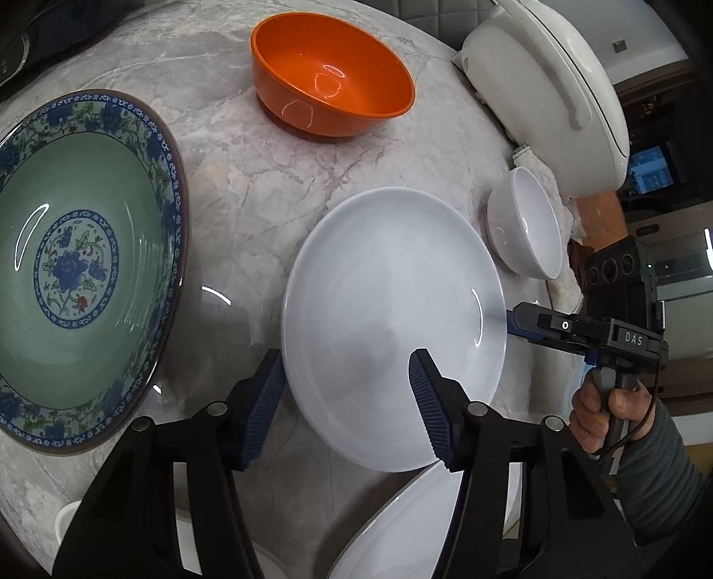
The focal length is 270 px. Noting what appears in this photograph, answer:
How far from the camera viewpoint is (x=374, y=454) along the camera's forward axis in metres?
0.13

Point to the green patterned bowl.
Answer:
(85, 267)

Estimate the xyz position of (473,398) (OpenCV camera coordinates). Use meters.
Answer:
(0.091, 0.081, 0.175)

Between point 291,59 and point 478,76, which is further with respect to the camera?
point 478,76

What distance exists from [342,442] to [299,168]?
6.23 inches

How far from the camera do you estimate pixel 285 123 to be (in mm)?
156

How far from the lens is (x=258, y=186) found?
143 mm

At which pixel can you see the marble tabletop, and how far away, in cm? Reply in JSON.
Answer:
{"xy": [250, 178], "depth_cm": 14.1}

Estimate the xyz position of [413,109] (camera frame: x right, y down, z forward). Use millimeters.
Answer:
(63, -170, 221)

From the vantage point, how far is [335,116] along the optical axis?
12.2 cm

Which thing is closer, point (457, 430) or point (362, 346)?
point (457, 430)

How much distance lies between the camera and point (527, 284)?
272 mm

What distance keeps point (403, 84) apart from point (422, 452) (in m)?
0.24

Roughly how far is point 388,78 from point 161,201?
171 millimetres

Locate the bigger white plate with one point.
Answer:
[401, 526]

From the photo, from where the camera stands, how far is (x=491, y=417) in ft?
0.22

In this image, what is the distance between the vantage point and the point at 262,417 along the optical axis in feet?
0.27

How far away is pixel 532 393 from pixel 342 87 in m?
0.37

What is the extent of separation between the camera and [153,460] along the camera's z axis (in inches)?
1.95

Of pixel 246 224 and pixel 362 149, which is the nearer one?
pixel 246 224
